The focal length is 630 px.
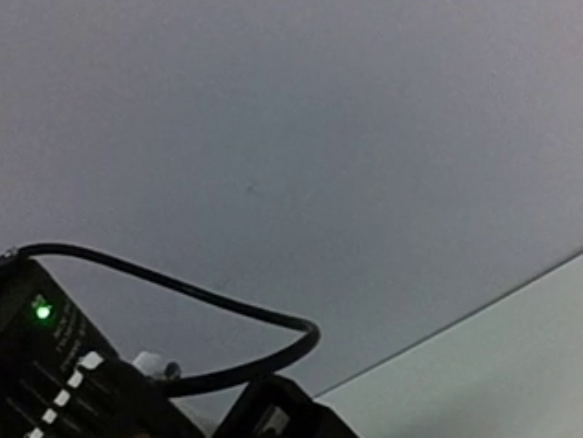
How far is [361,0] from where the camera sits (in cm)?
45.1

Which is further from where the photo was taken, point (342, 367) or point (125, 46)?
point (342, 367)

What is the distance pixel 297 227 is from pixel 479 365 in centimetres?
21.3

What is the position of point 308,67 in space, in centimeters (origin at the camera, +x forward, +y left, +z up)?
(46.7, -1.1, 11.4)

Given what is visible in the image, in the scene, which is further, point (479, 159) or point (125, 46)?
point (479, 159)

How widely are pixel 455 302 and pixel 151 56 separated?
36.3 cm

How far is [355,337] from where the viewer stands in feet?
1.931

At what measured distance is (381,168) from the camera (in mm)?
517

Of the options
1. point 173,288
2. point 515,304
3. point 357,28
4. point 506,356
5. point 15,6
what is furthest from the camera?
point 515,304

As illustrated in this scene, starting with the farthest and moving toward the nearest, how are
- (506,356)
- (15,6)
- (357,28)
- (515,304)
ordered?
(515,304) > (506,356) > (357,28) > (15,6)

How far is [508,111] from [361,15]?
159 millimetres

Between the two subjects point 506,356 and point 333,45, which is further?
point 506,356

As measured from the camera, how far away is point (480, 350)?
0.567 meters

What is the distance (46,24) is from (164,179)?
5.82 inches

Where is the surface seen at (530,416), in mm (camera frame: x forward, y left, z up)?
(485, -199, -165)

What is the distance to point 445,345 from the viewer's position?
1.949 feet

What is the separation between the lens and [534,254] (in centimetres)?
59.6

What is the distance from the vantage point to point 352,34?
46.3 centimetres

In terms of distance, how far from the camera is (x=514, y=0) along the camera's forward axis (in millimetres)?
474

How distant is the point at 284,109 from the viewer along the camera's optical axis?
47.8cm

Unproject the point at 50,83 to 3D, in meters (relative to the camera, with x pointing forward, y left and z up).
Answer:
(0.431, 0.175, 0.098)

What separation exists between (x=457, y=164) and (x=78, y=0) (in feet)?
1.093

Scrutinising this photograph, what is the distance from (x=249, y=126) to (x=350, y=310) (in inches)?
7.90
